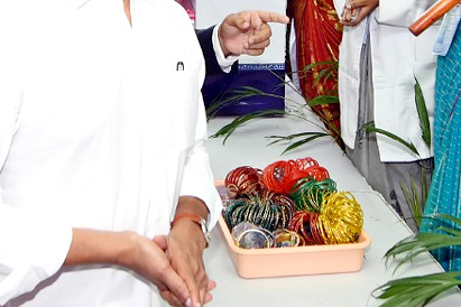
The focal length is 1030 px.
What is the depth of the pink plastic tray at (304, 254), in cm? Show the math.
Edge pixels: (219, 230), (371, 241)
Physical span ≈ 32.8 cm
Span in the image = √((371 − 219)² + (241 − 230)²) = 152 px
Depth = focal length × physical span ÷ span in the image = 1030 × 32.8 ÷ 152 = 222.3 cm
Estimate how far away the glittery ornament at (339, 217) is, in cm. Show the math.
Edge pixels: (338, 191), (338, 244)
Physical span ≈ 11.8 cm
Span in the image = 244 − 191 = 53 px
Depth = focal length × physical span ÷ span in the image = 1030 × 11.8 ÷ 53 = 229.3 cm
